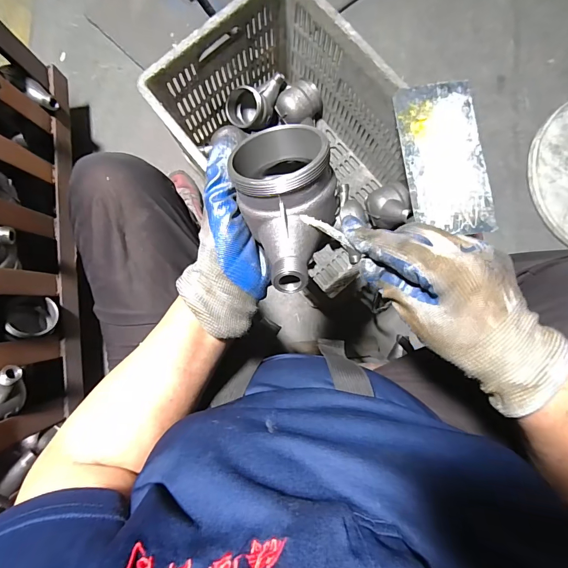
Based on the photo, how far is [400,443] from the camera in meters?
0.235

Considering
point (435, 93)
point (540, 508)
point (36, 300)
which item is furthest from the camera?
point (36, 300)

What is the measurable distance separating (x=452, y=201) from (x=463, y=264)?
367 millimetres

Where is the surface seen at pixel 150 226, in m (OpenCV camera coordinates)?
(-0.137, -0.060, 0.361)

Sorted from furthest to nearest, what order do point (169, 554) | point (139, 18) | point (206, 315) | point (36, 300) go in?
point (139, 18), point (36, 300), point (206, 315), point (169, 554)

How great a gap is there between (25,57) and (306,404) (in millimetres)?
742

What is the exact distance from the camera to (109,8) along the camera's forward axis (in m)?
0.799

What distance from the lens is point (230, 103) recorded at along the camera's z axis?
0.729 m

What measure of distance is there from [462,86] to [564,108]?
1.467 feet

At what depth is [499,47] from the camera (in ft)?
2.701

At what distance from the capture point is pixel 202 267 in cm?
28.5

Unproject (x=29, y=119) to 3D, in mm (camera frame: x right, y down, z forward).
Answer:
(-437, -282, 592)

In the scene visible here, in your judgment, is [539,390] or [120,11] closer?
[539,390]

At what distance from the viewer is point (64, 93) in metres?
0.690

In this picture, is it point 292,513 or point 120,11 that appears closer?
point 292,513

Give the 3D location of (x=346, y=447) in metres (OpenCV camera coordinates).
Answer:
(0.037, 0.098, 0.219)

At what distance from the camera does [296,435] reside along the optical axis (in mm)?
222

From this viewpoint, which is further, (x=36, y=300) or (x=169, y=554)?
(x=36, y=300)

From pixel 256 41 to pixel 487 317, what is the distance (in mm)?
653

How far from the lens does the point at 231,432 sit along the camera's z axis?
221mm

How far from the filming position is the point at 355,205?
737mm

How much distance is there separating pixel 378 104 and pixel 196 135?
0.380 m

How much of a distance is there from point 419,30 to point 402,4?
0.239 ft
